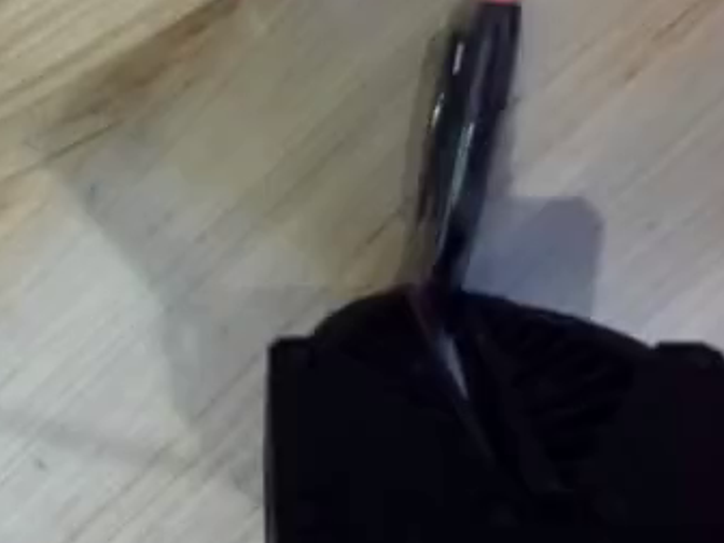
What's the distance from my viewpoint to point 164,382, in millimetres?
The camera is 211 millimetres from point 164,382.
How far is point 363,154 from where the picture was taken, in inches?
7.7 inches.
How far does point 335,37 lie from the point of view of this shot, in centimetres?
Roughly 18.5 centimetres from the viewpoint.
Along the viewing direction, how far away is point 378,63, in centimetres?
I'd estimate 18.9 centimetres.
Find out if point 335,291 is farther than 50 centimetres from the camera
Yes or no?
No
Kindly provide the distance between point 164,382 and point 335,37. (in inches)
Close to 4.0 inches.
